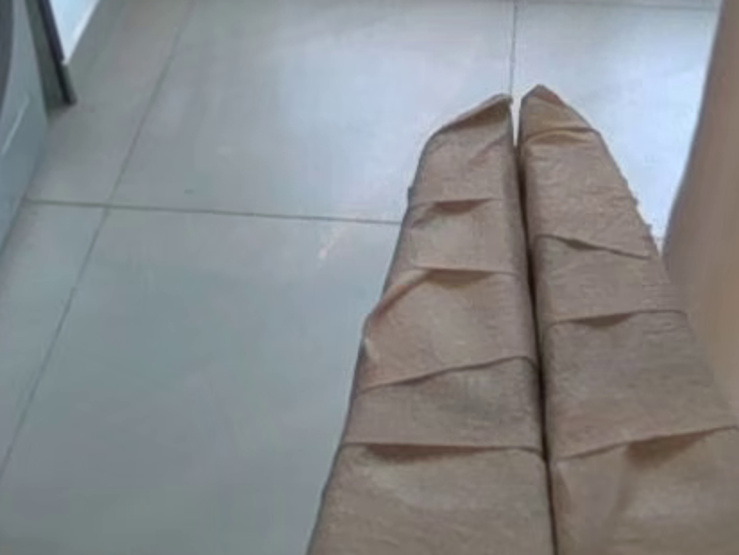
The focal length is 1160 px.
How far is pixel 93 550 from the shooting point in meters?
1.28

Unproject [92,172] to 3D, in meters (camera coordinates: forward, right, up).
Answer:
(1.591, -0.376, 0.141)

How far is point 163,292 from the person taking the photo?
1469 mm

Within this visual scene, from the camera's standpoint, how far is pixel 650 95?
1.59 metres

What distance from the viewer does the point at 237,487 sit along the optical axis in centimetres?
130.4

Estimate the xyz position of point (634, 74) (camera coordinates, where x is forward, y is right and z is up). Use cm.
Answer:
(161.7, 38.0, 28.6)

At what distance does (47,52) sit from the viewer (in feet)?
5.10

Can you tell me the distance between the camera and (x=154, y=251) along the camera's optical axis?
1508 millimetres

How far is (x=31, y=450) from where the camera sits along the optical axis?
1.36 meters

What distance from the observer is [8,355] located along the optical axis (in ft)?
4.70

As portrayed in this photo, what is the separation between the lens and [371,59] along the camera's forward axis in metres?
1.68

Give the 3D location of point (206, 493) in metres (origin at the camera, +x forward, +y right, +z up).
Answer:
(1.305, -0.177, -0.239)
